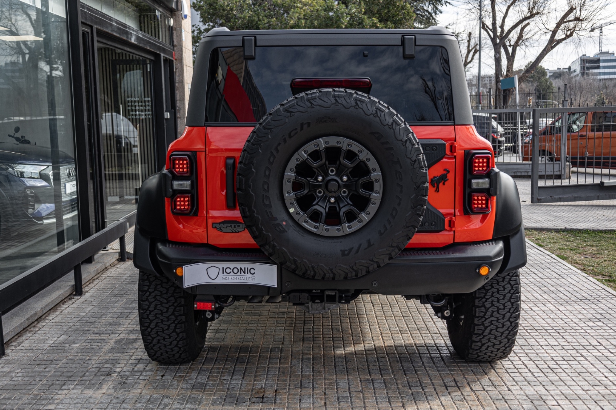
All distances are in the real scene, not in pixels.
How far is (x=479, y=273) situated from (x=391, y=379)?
33.3 inches

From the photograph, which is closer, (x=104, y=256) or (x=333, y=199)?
(x=333, y=199)

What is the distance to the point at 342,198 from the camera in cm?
299

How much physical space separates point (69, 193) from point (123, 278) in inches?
40.0

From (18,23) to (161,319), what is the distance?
310 centimetres

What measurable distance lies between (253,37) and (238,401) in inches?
81.4

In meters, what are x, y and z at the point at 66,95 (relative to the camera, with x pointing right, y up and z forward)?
(-2.43, 1.11, 5.92)

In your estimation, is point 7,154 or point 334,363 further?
point 7,154

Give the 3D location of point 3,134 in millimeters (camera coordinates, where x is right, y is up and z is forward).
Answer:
(-2393, 551, 4621)

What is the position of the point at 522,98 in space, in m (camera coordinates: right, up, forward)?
(7.42, 3.70, 20.34)

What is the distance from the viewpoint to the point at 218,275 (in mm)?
3227

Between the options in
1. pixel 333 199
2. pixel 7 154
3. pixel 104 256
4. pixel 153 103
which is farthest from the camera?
pixel 153 103

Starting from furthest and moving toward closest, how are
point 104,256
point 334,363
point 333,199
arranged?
point 104,256, point 334,363, point 333,199

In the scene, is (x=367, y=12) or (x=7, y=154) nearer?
(x=7, y=154)

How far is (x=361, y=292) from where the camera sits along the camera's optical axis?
3332 mm

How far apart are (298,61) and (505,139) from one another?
43.9 feet

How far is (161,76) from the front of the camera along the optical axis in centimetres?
1045

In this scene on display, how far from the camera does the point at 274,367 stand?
3717 millimetres

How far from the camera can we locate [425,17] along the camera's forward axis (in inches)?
1394

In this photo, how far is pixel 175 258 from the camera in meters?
3.26

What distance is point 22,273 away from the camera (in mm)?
4340

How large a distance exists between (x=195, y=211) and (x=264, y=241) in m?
0.53

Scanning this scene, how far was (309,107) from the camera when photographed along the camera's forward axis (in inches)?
114
